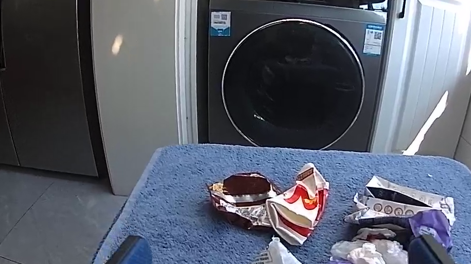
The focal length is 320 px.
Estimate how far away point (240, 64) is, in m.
0.996
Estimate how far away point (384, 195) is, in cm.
40.2
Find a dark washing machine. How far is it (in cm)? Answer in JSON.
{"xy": [294, 44], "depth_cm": 96.7}
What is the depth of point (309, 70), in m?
1.005
